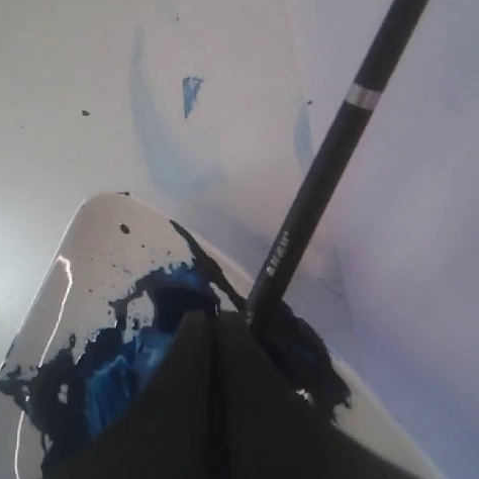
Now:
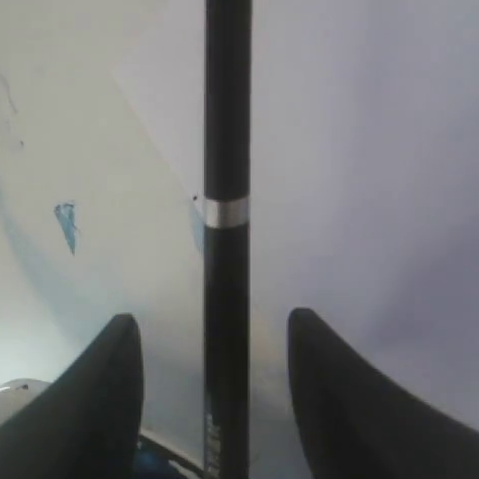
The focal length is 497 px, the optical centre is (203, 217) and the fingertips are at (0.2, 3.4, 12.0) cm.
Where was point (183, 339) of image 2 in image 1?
[260, 211]
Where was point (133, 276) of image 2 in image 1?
[232, 150]
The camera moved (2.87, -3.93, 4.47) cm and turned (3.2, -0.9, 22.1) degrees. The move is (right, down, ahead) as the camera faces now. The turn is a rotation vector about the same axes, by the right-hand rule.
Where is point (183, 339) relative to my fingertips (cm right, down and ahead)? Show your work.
Same point in image 1: (260, 211)
Lens distortion: small
With the camera's turn undone = (260, 211) rotated by (-3.2, 0.9, -22.1) degrees = (267, 216)
Disparity in y = 216 - 339 = -123 px
Pixels from centre = 216 - 217 = -1 px
Depth = (focal length · move down - pixels from centre · move ahead) / disparity = (497 · (-3.93) - (-1) · 4.47) / (-123) = (-1953.21 - (-4.47)) / (-123) = -1948.74 / (-123) = 15.8 cm
Right of the camera = (x - centre x) · depth / focal length = (183 - 203) · 15.8 / 497 = -0.6 cm
Down from the camera = (y - centre y) · depth / focal length = (339 - 217) · 15.8 / 497 = 3.9 cm
From the fingertips = (right, down, depth) - fingertips = (-0.6, 3.9, 15.8) - (0.2, 3.4, 12.0) = (-0.8, 0.5, 3.8) cm
Would closing now pinch that exact spot? no
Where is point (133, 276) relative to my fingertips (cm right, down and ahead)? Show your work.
Same point in image 1: (232, 150)
Lens distortion: small
With the camera's turn undone = (232, 150) rotated by (-3.2, 0.9, -22.1) degrees = (218, 170)
Disparity in y = 170 - 276 = -106 px
Pixels from centre = 170 - 217 = -47 px
Depth = (focal length · move down - pixels from centre · move ahead) / disparity = (497 · (-3.93) - (-47) · 4.47) / (-106) = (-1953.21 - (-210.09)) / (-106) = -1743.12 / (-106) = 16.4 cm
Right of the camera = (x - centre x) · depth / focal length = (133 - 203) · 16.4 / 497 = -2.3 cm
Down from the camera = (y - centre y) · depth / focal length = (276 - 217) · 16.4 / 497 = 1.9 cm
From the fingertips = (right, down, depth) - fingertips = (-2.3, 1.9, 16.4) - (0.2, 3.4, 12.0) = (-2.5, -1.5, 4.4) cm
Would closing now pinch that exact spot? no
